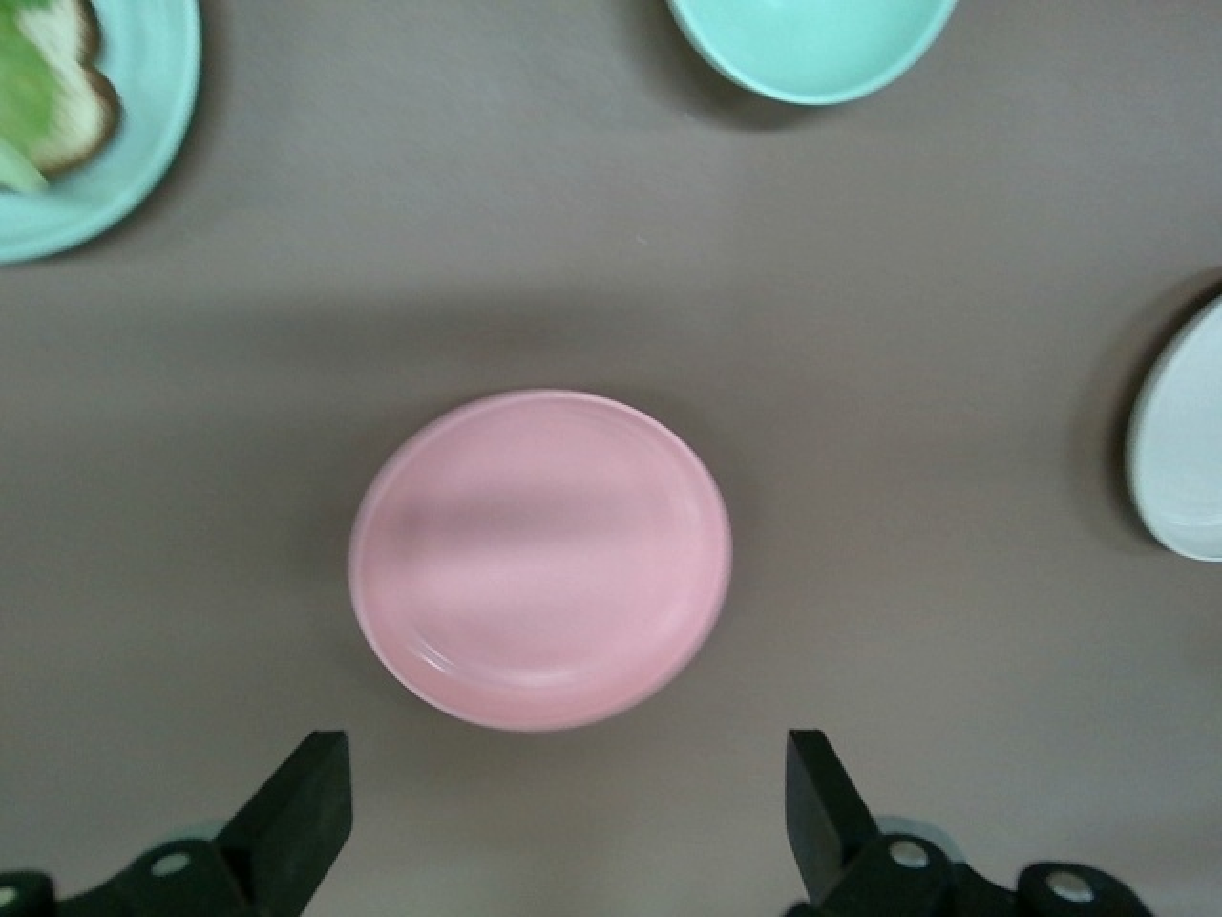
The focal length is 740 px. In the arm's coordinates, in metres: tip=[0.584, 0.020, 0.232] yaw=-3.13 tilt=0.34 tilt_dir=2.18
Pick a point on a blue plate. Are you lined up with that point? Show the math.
Blue plate: at (808, 52)
Spot straight below the gripper: (505, 427)
Error right in the picture ≈ 0.147 m
Error up in the picture ≈ 0.169 m
Picture right, in the arm's axes = (cos(yaw), sin(yaw)) = (cos(-3.13), sin(-3.13)) = (-1.000, -0.012)
Picture up, in the arm's axes = (-sin(yaw), cos(yaw)) = (0.012, -1.000)
Move = error right * picture right + error up * picture up = 0.147 * (-1.000, -0.012) + 0.169 * (0.012, -1.000) = (-0.145, -0.171) m
New position = tip + move = (0.584, 0.020) + (-0.145, -0.171) = (0.439, -0.151) m
Distance to move = sqrt((-0.145)^2 + (-0.171)^2) = 0.224 m
Lined up (within 0.02 m)? 0.224 >= 0.02, so no
